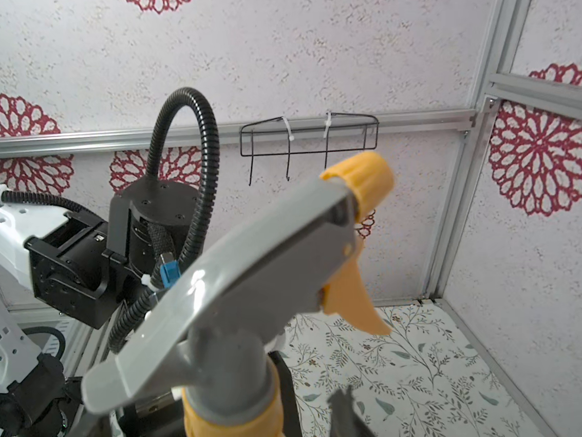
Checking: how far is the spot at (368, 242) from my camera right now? about 813 mm
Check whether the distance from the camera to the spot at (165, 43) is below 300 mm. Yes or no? no
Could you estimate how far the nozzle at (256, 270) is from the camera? about 85 mm
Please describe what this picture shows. A grey and yellow spray bottle head appears close to the camera, with a black and white robotic arm, a wire rack and patterned panels in a metal frame behind it.
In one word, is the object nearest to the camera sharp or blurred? Blurred
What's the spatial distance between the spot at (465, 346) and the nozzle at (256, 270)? about 751 mm
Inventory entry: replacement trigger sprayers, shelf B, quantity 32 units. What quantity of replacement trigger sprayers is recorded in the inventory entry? The recorded quantity is 32 units.
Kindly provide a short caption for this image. A trigger sprayer seen up close inside a workspace with decorated panels.
